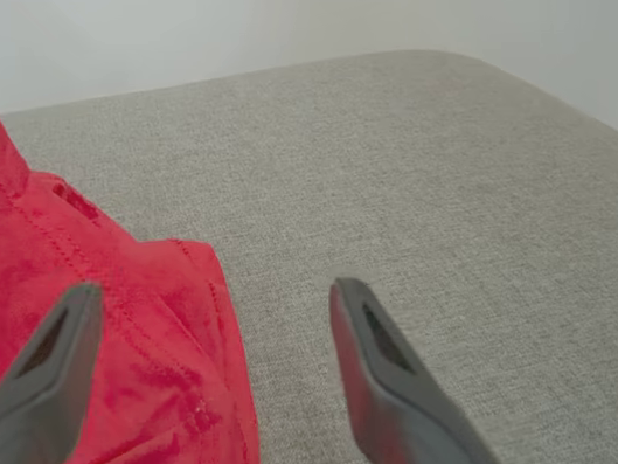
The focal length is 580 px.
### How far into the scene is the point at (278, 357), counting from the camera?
It's 19 cm away.

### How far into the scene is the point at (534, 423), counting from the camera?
It's 18 cm away.

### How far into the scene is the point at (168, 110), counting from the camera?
It's 38 cm away.

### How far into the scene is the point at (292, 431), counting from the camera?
It's 17 cm away.

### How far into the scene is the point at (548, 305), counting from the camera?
It's 22 cm away.

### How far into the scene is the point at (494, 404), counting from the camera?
It's 18 cm away.

